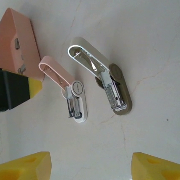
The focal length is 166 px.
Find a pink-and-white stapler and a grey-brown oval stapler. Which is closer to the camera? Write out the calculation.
Pink-and-white stapler: pixel (76, 101), depth ~ 25.9 cm
Grey-brown oval stapler: pixel (113, 86), depth ~ 20.7 cm
Comparison: 20.7 < 25.9
Answer: grey-brown oval stapler
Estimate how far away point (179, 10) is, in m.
0.17
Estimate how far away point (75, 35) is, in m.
0.28
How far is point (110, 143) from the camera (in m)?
0.23
